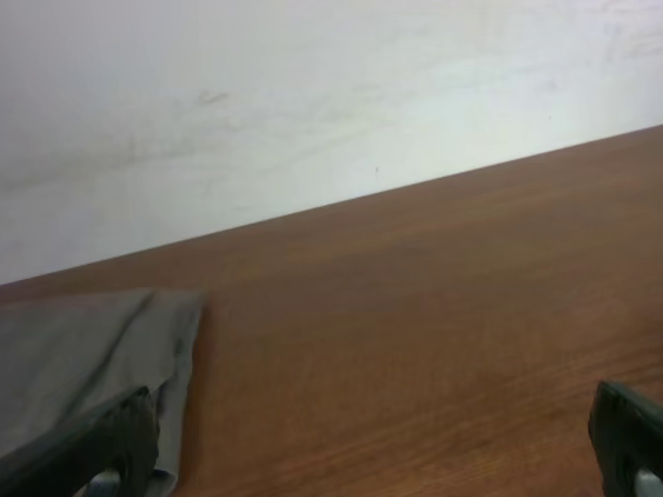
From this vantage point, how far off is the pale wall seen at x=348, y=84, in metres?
The distance between the lens and the pale wall seen at x=348, y=84 is 0.573 metres.

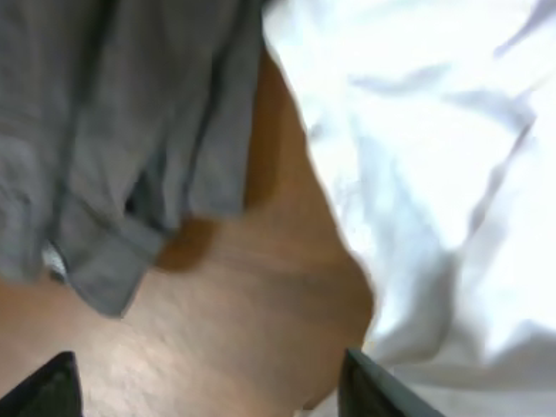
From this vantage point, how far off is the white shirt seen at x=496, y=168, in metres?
The distance between the lens and the white shirt seen at x=496, y=168 is 0.179 metres.

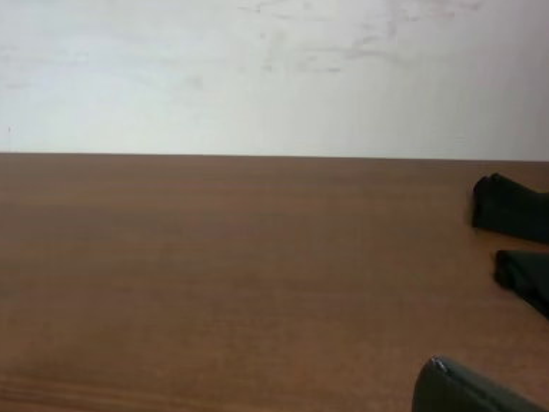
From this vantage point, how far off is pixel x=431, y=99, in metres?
The distance between the lens and pixel x=431, y=99 is 0.606 metres.

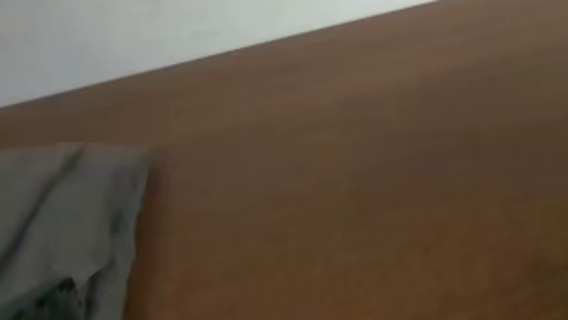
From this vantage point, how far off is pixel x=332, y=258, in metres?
The distance between the lens and pixel x=332, y=258 is 0.358 metres.

